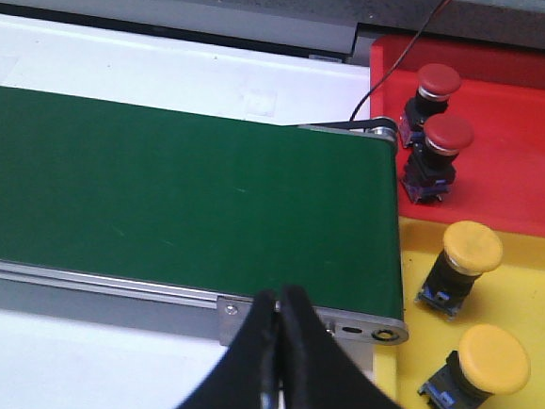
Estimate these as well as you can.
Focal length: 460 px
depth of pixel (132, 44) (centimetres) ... 53.2
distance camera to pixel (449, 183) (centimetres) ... 39.2
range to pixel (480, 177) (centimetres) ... 43.9
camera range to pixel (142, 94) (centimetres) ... 48.2
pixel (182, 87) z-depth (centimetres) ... 49.4
